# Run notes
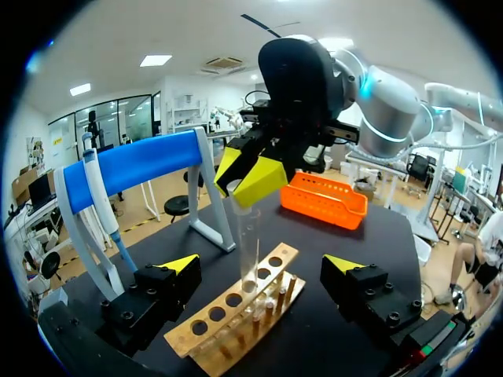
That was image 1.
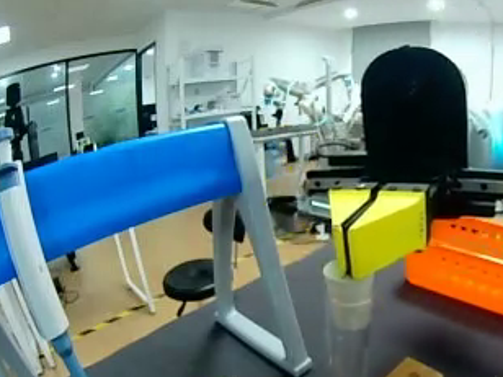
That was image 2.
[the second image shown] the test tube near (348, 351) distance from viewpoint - 13 cm
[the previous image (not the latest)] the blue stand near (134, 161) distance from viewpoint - 21 cm
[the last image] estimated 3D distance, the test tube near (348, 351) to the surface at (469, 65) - 569 cm
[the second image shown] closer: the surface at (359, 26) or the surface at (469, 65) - the surface at (469, 65)
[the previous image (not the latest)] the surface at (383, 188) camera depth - 222 cm
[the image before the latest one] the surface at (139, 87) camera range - 344 cm
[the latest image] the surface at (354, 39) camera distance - 605 cm
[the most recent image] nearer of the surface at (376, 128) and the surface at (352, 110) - the surface at (376, 128)
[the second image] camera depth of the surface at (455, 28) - 444 cm
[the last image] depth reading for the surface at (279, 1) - 453 cm
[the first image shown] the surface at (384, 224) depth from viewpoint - 45 cm
